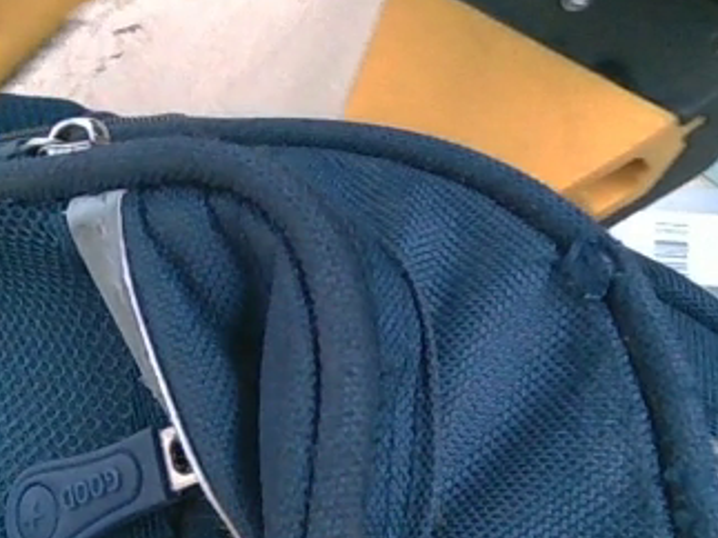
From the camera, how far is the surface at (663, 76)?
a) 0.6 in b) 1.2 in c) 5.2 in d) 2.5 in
c)
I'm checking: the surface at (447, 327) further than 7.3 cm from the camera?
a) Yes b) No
a)
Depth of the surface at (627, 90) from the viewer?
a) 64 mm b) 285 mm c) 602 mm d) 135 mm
d)
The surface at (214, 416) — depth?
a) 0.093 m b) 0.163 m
a)
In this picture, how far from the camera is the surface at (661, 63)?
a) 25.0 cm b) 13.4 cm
b)
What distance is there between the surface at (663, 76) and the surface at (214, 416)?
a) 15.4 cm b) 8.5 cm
b)
